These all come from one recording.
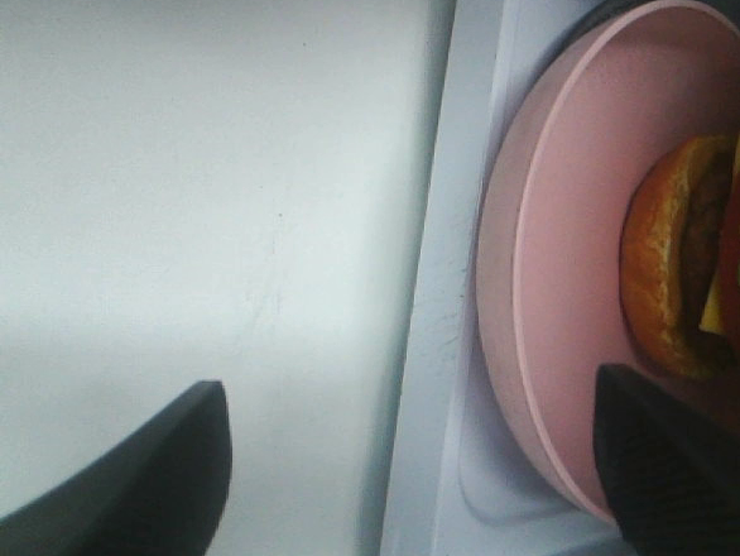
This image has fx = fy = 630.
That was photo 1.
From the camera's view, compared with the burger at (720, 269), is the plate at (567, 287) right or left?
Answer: Left.
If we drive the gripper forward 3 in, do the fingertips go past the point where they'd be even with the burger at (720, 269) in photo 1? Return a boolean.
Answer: False
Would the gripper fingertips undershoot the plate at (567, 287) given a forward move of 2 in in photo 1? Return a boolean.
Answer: True
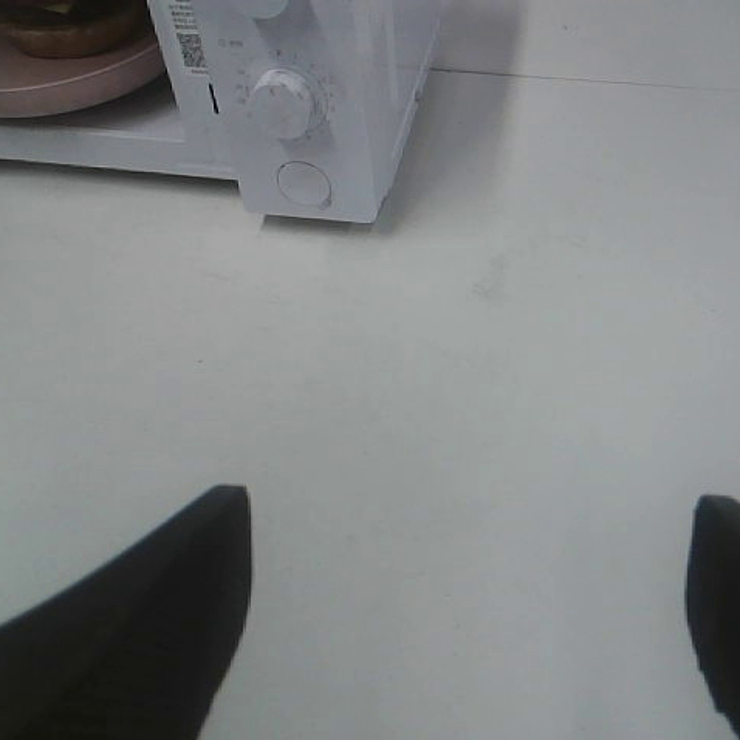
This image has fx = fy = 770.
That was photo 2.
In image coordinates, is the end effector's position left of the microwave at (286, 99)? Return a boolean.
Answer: False
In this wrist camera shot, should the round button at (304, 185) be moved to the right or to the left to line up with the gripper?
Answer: Right.
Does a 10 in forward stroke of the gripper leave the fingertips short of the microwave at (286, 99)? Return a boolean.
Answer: True
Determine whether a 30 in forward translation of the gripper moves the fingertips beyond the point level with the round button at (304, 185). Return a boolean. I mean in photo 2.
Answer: True
